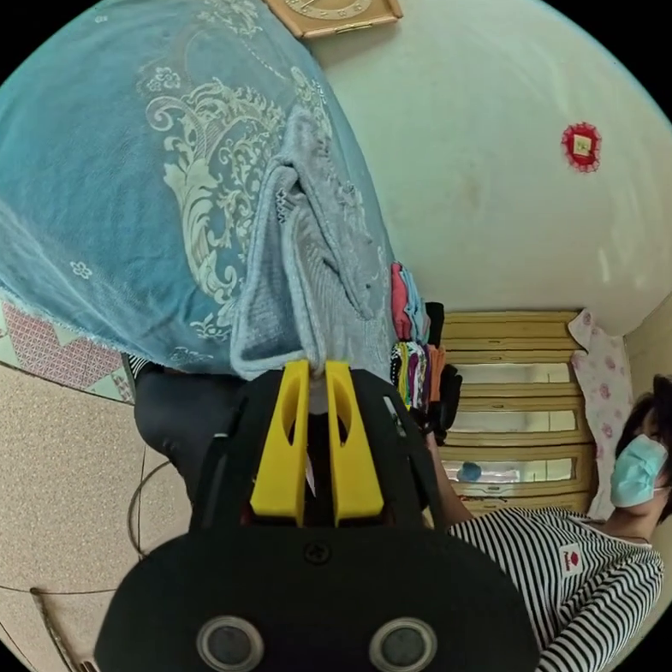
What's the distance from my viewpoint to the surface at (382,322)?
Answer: 40.6 in
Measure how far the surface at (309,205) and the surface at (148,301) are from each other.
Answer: 12.8 in
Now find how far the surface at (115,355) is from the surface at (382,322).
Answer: 38.6 in
